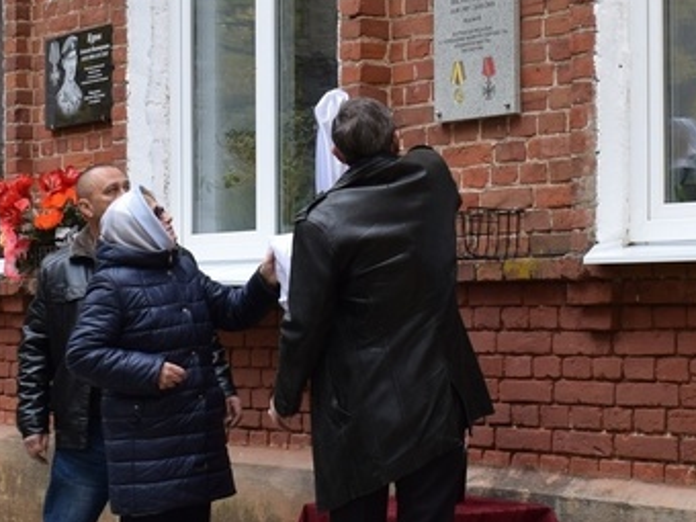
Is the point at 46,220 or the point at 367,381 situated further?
the point at 46,220

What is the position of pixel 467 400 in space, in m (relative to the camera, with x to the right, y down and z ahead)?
(0.34, 0.40, 5.71)

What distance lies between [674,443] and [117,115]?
3.60 meters

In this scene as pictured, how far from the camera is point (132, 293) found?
6.60 m

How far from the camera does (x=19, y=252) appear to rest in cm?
840

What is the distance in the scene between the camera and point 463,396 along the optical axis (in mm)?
5694

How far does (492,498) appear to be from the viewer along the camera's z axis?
6.36 metres

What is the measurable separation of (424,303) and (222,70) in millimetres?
3049

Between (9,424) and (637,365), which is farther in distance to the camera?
(9,424)

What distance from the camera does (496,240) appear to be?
6541 millimetres

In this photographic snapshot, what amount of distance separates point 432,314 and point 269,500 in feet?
6.52

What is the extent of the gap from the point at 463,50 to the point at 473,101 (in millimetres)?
187

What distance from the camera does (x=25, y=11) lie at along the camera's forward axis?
9361 mm

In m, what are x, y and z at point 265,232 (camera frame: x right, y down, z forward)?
(-0.34, -0.12, 8.06)

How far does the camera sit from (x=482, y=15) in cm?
664

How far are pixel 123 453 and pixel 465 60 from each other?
1.75 metres

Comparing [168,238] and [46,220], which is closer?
[168,238]

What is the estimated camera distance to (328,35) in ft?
25.3

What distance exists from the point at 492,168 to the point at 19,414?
199cm

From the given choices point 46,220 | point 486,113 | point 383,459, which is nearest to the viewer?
point 383,459

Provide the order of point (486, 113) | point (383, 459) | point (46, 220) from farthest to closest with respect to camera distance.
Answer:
point (46, 220) > point (486, 113) > point (383, 459)

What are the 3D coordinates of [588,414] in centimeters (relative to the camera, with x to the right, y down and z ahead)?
(75, 48, 621)

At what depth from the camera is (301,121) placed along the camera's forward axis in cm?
795
